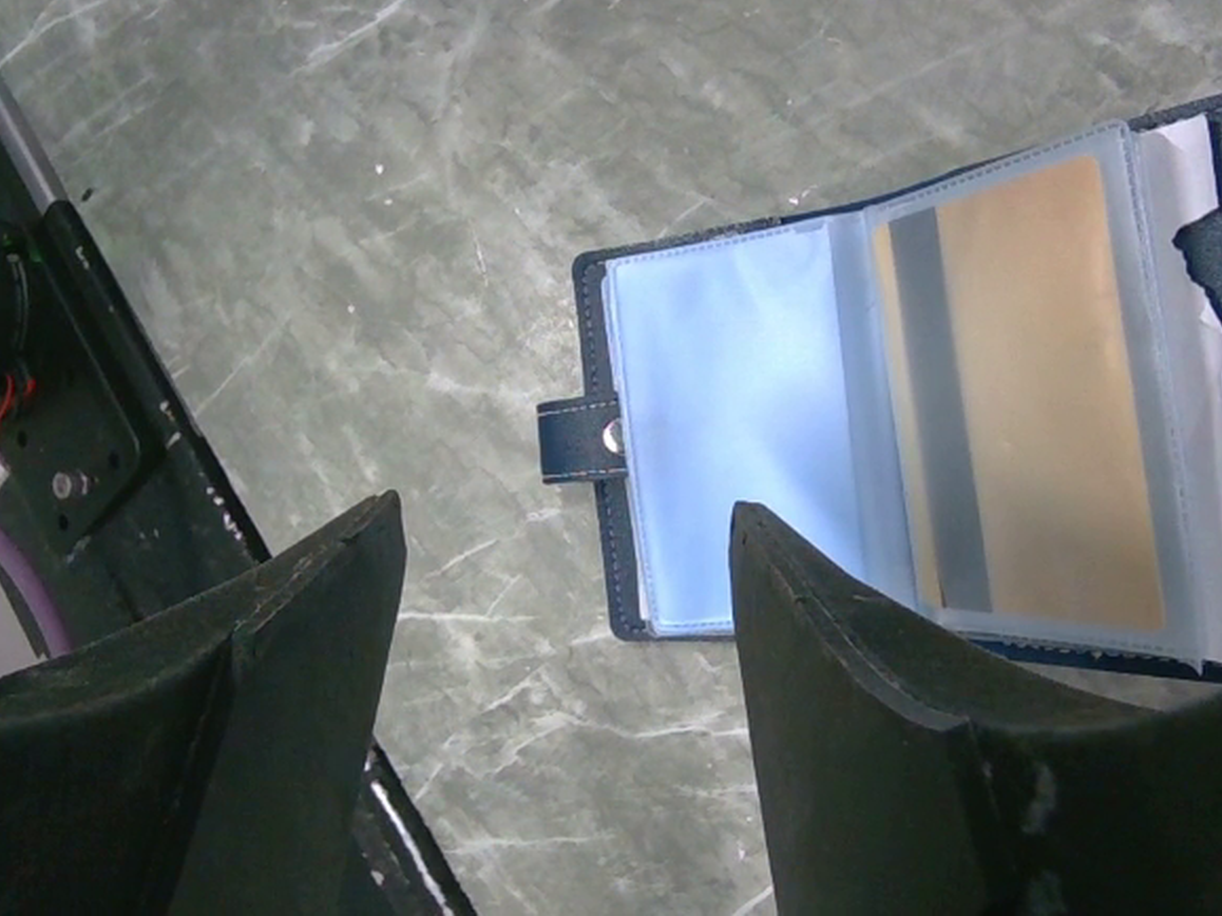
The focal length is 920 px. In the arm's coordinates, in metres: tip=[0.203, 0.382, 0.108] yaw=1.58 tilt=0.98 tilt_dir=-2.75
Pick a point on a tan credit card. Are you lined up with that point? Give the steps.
Tan credit card: at (1005, 334)
Going straight down, the gripper lands at: (739, 484)
Gap right in the picture ≈ 0.060 m
Gap up in the picture ≈ 0.032 m
Picture right, in the arm's axes = (cos(yaw), sin(yaw)) = (cos(1.58), sin(1.58)) = (-0.009, 1.000)
Picture up, in the arm's axes = (-sin(yaw), cos(yaw)) = (-1.000, -0.009)
Move = gap right × picture right + gap up × picture up = 0.060 × (-0.009, 1.000) + 0.032 × (-1.000, -0.009) = (-0.033, 0.060) m
Goal = tip + move = (0.203, 0.382) + (-0.033, 0.060) = (0.170, 0.442) m
Distance to move = √((-0.033)² + 0.060²) = 0.068 m
Lined up (within 0.02 m)? 0.068 ≥ 0.02, so no
